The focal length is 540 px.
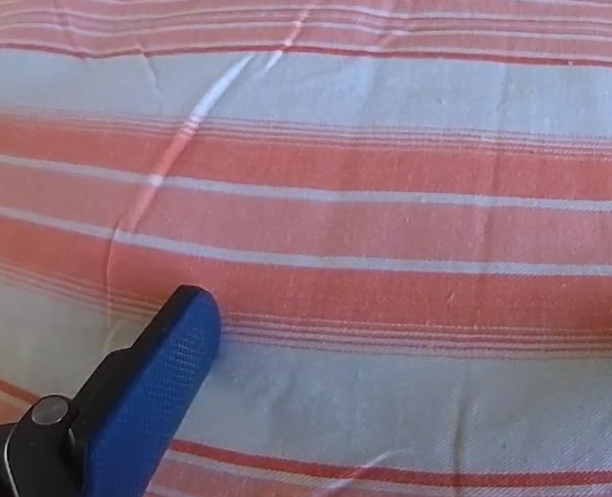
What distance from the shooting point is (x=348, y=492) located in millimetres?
99

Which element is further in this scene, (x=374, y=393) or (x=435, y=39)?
(x=435, y=39)

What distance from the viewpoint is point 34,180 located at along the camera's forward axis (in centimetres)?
14.8

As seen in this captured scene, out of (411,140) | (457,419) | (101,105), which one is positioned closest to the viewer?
(457,419)

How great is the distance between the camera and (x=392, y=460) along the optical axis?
100 mm

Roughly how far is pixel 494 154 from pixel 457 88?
0.076ft

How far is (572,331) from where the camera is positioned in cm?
10.3

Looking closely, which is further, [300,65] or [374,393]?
[300,65]

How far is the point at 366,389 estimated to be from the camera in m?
0.107

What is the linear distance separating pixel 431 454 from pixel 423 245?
4.6 centimetres

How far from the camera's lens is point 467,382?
0.103m

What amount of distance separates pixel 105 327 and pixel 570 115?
12.8 centimetres

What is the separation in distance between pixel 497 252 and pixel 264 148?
2.48 inches

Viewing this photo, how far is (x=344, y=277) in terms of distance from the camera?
0.388 feet

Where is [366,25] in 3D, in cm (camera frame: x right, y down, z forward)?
(1.6, -6.5, 15.0)

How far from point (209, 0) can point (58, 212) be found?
0.085 meters

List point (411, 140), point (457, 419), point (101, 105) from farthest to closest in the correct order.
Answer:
point (101, 105) → point (411, 140) → point (457, 419)

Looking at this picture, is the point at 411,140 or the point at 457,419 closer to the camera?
the point at 457,419

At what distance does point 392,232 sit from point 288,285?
0.026 meters

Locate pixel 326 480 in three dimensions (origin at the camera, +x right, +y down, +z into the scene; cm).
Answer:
(0.2, 4.6, 10.1)

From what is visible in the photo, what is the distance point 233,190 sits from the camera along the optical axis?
0.133 meters

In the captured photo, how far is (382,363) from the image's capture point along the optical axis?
0.357 feet

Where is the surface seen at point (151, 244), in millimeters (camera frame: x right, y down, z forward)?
(-38, 0, 131)
